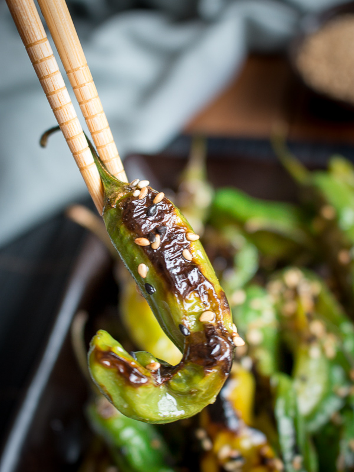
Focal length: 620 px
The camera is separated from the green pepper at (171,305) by 0.139 metres.
